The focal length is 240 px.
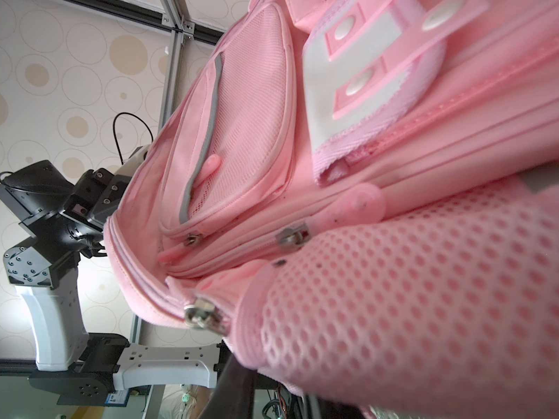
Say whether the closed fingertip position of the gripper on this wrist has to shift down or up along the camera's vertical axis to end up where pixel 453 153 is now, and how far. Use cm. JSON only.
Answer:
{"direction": "up", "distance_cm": 6.7}

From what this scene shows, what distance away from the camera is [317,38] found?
0.152m

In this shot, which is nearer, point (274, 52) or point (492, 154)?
point (492, 154)

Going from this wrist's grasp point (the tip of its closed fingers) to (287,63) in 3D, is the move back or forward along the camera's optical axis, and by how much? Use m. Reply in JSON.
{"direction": "forward", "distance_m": 0.061}

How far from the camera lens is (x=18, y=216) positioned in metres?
0.328

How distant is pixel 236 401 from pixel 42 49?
0.966 m

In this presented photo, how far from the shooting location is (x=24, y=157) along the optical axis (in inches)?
25.67

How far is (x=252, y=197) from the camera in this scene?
5.06 inches

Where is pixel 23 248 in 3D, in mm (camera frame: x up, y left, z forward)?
(-51, 358, 328)

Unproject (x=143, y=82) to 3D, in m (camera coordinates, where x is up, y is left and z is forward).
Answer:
(0.347, 0.399, 0.685)

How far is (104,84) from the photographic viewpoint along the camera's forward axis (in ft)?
2.196

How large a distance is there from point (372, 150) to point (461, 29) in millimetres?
46

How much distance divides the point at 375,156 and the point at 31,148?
3.047 ft

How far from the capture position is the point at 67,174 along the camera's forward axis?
2.216 feet

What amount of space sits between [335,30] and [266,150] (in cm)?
7.8

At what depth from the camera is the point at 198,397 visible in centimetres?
123.9

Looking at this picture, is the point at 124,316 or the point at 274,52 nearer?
the point at 274,52

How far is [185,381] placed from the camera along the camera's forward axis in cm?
48.4

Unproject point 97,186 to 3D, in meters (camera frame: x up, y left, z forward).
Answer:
(0.029, 0.247, 0.319)

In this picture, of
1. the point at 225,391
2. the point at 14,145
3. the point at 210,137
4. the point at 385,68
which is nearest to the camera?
the point at 225,391

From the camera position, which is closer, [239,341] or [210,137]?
[239,341]

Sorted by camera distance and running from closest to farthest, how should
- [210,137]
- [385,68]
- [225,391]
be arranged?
[225,391] → [385,68] → [210,137]

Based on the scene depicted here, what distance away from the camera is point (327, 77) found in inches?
5.01

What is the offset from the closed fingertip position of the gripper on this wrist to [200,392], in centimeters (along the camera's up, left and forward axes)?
(-85.2, 41.8, 114.7)

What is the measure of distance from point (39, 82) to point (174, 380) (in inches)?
31.63

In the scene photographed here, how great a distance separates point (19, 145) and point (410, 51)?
0.958 m

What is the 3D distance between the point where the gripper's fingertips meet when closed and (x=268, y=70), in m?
0.167
